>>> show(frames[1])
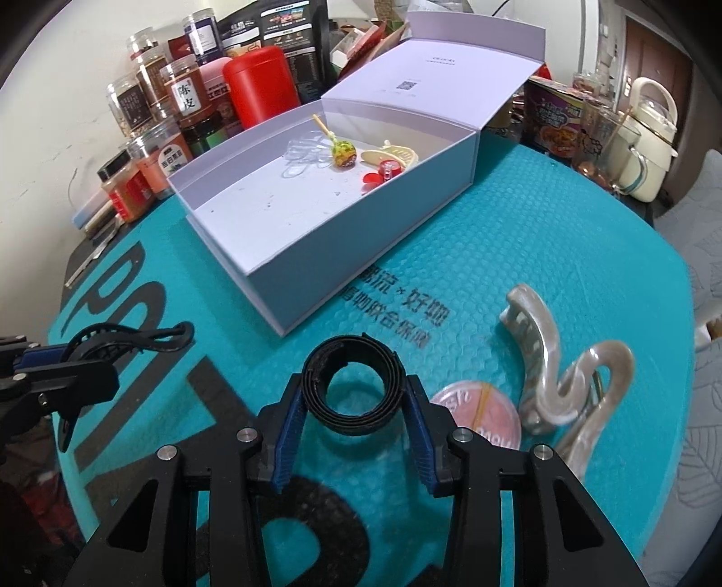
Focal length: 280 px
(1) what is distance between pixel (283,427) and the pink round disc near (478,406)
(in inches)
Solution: 3.6 in
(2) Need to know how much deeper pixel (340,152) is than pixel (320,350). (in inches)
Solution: 5.4 in
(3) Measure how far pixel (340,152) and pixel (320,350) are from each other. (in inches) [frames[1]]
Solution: 8.7 in
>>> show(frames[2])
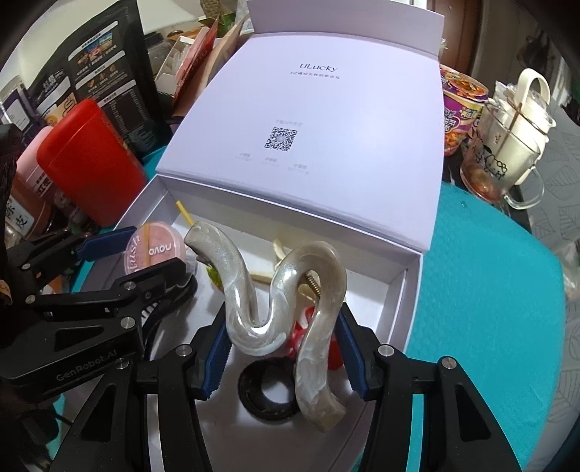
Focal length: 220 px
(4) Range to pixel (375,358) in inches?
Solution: 2.9 in
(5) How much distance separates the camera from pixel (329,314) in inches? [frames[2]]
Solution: 3.7 in
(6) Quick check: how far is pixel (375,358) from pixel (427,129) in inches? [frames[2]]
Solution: 5.9 in
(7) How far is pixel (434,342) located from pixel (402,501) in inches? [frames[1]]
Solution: 3.5 in
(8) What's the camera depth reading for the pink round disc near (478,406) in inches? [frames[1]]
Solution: 4.7 in
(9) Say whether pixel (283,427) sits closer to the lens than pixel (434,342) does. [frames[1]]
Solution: Yes
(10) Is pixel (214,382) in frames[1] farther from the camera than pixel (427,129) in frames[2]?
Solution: Yes
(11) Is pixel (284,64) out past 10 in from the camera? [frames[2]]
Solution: No
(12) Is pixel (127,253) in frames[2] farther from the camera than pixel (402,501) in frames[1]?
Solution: Yes
